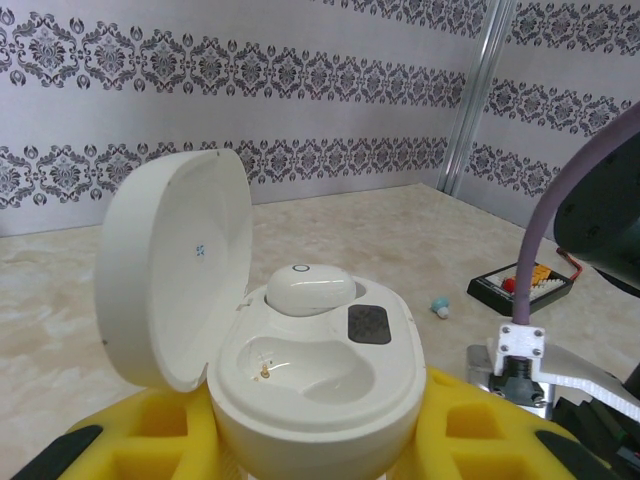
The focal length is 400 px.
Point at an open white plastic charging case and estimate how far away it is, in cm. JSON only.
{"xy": [311, 369], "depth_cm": 7.2}
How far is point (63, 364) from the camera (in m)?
0.30
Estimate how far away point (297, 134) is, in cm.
63.6
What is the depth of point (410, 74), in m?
0.72
